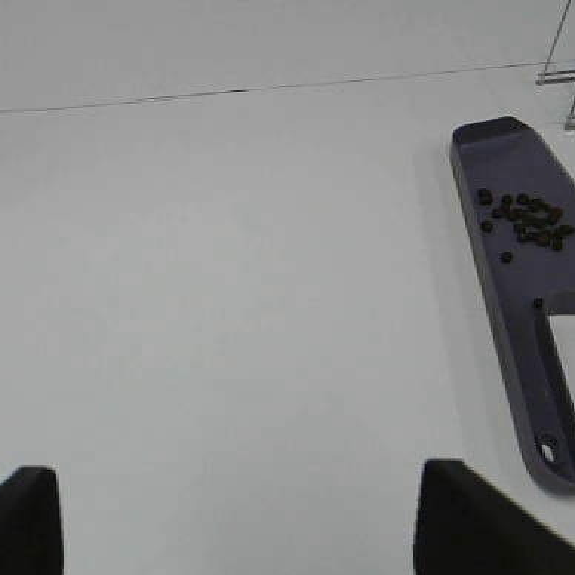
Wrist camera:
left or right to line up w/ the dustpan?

right

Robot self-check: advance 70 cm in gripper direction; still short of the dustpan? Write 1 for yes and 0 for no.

0

